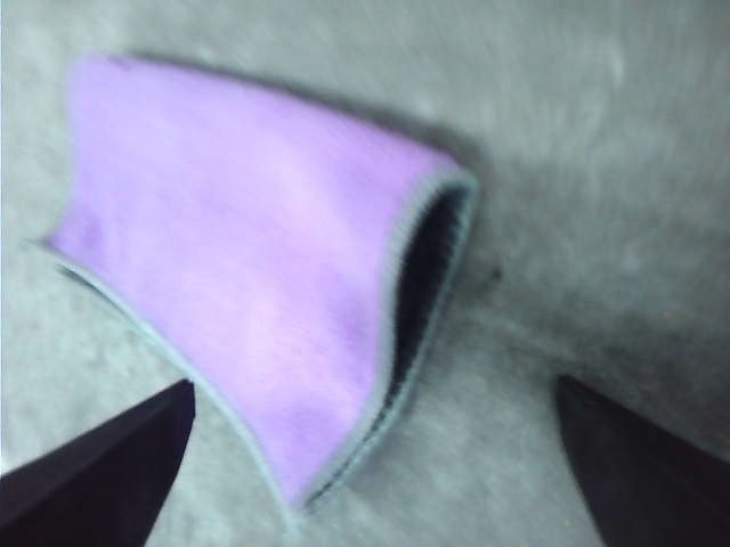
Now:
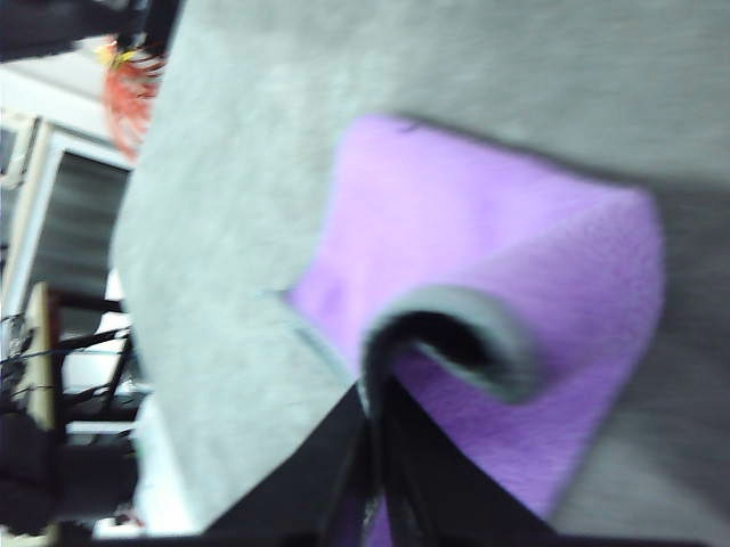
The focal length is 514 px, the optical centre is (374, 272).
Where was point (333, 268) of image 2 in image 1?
[90, 206]
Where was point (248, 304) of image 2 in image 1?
[34, 268]
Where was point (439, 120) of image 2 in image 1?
[156, 53]
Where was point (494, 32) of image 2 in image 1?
out of view
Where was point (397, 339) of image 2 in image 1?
moved
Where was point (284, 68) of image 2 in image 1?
[34, 30]
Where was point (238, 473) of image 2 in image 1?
[51, 425]
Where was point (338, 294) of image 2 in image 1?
[97, 229]
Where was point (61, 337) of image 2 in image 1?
out of view
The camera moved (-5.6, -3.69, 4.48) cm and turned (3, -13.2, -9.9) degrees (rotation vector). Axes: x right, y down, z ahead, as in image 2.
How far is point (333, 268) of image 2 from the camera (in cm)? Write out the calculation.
Match in image 1: (90, 206)
Lens distortion: small
Without the rotation = (90, 206) rotated by (-3, 13.2, 9.9) degrees = (242, 204)
Parallax in x = 242 − 333 = -91 px
Pixels from centre = 242 − 374 = -132 px
Depth = (focal length × move right − pixels from centre × move ahead) / parallax = (514 × (-5.6) − (-132) × 4.48) / (-91) = (-2878.4 − (-591.36)) / (-91) = -2287.04 / (-91) = 25.1 cm
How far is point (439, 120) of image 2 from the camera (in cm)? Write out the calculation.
Match in image 1: (156, 53)
Lens distortion: small
Without the rotation = (156, 53) rotated by (-3, 13.2, 9.9) degrees = (322, 74)
Parallax in x = 322 − 439 = -117 px
Pixels from centre = 322 − 374 = -52 px
Depth = (focal length × move right − pixels from centre × move ahead) / parallax = (514 × (-5.6) − (-52) × 4.48) / (-117) = (-2878.4 − (-232.96)) / (-117) = -2645.44 / (-117) = 22.6 cm
